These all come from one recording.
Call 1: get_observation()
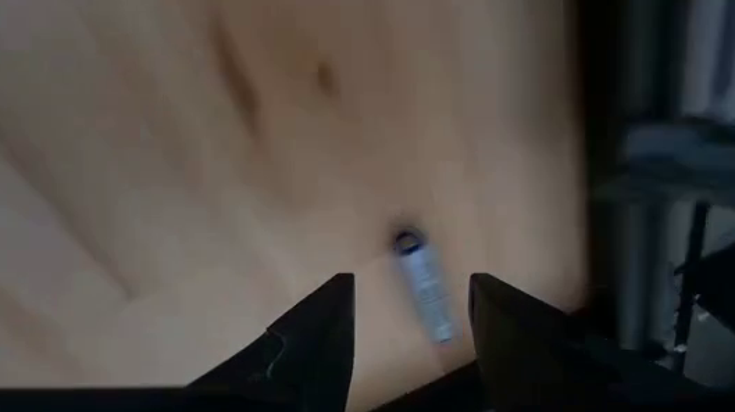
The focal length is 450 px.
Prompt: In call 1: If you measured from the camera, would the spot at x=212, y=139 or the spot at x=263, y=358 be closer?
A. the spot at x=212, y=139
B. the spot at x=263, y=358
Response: B. the spot at x=263, y=358

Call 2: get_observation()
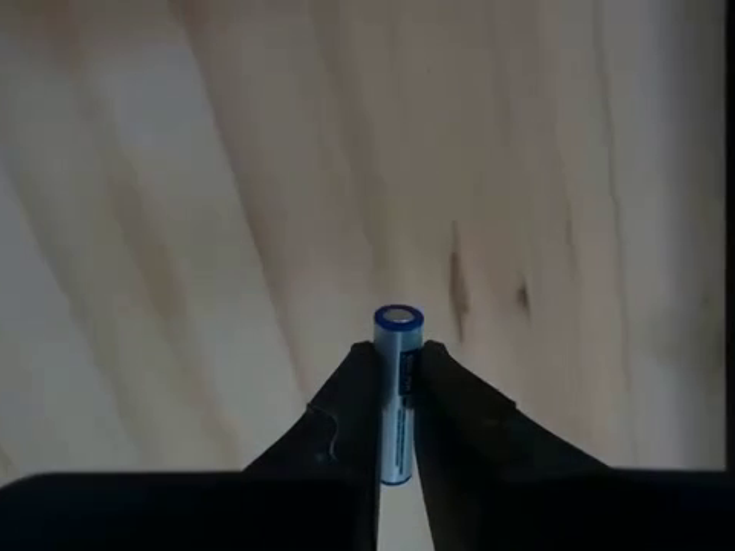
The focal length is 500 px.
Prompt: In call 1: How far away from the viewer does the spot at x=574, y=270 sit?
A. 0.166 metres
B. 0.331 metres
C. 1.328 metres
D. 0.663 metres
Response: A. 0.166 metres

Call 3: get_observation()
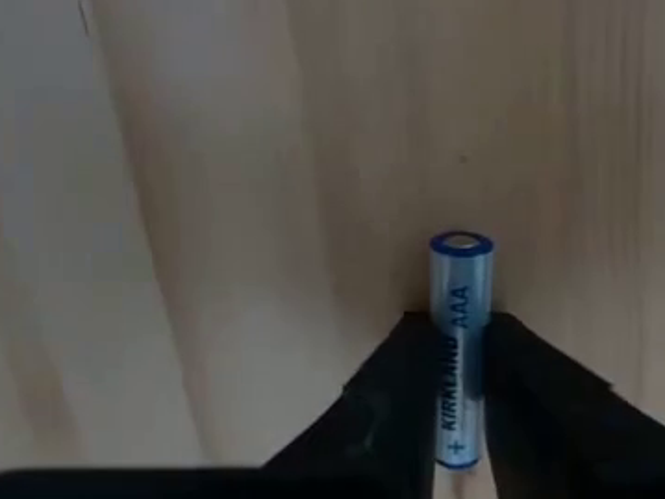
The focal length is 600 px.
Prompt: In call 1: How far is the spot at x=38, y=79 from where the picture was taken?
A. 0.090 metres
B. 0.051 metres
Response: A. 0.090 metres

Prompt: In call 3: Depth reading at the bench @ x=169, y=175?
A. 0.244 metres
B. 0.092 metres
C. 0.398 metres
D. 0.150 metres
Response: B. 0.092 metres

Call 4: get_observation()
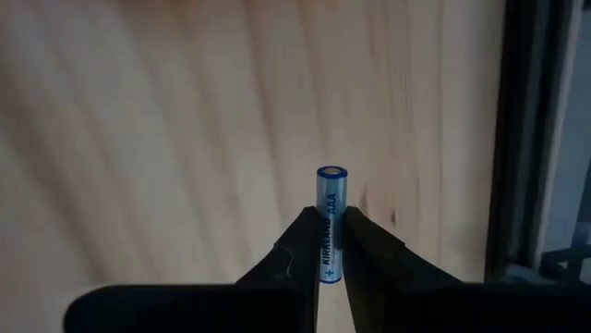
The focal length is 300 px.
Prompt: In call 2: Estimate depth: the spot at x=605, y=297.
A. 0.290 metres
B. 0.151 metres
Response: B. 0.151 metres

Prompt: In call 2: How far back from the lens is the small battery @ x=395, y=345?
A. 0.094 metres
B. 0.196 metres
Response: A. 0.094 metres

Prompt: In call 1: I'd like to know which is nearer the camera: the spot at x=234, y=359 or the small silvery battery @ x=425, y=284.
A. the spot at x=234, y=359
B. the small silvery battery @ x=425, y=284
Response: A. the spot at x=234, y=359

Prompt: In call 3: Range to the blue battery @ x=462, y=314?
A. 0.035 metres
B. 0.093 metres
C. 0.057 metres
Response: B. 0.093 metres

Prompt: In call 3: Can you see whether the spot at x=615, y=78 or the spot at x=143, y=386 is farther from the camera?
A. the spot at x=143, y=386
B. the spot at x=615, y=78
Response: A. the spot at x=143, y=386

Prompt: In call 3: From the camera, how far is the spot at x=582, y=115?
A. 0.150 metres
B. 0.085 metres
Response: B. 0.085 metres

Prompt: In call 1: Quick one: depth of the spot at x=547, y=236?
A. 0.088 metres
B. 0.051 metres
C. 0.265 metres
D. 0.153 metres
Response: D. 0.153 metres

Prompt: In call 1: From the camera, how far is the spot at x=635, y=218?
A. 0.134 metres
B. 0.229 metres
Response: A. 0.134 metres

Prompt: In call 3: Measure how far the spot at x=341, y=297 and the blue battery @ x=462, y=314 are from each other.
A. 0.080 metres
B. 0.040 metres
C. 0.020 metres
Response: C. 0.020 metres

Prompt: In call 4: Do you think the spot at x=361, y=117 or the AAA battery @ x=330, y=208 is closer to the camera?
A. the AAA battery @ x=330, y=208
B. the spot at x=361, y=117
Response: A. the AAA battery @ x=330, y=208

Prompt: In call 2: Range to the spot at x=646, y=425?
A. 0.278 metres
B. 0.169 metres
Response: B. 0.169 metres

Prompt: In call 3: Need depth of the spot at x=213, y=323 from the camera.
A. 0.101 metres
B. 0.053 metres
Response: A. 0.101 metres

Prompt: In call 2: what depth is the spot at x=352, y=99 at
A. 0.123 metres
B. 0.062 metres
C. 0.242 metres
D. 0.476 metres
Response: A. 0.123 metres

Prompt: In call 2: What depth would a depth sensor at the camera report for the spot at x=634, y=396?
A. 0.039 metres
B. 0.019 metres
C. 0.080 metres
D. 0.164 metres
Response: D. 0.164 metres

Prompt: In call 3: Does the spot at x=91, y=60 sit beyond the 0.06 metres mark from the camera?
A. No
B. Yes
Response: B. Yes

